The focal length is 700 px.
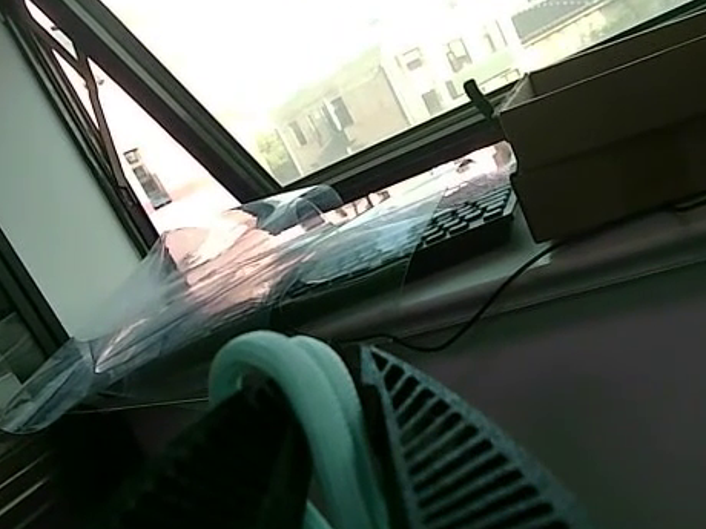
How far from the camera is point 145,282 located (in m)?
0.767

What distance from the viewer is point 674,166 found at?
40.0 centimetres

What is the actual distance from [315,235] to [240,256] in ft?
0.302

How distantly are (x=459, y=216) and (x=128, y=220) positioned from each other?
16.42 inches

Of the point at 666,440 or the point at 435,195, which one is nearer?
the point at 666,440

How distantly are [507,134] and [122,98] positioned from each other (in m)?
0.554

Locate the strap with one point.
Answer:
(292, 397)

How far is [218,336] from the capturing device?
1.864ft

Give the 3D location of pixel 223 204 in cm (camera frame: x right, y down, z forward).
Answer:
(-16.4, -7.6, 88.2)

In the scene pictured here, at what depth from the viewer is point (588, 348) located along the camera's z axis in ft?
1.512

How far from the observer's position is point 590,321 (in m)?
0.450

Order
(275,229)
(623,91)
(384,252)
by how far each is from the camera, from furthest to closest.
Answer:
1. (275,229)
2. (384,252)
3. (623,91)

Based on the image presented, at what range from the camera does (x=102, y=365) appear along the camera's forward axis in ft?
2.024

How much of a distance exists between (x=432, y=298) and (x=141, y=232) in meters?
0.438

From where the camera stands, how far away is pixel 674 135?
39.3cm

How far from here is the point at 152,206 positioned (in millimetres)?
817

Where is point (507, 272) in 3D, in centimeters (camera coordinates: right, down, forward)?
(10.2, 0.5, 45.5)

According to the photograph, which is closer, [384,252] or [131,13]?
[384,252]
